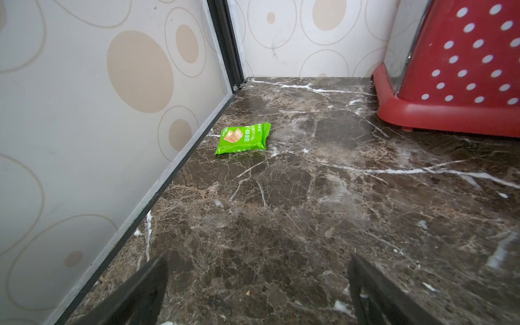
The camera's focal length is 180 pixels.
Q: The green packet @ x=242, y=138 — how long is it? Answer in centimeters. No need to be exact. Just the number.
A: 8
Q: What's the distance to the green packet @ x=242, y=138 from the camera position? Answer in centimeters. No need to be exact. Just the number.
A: 27
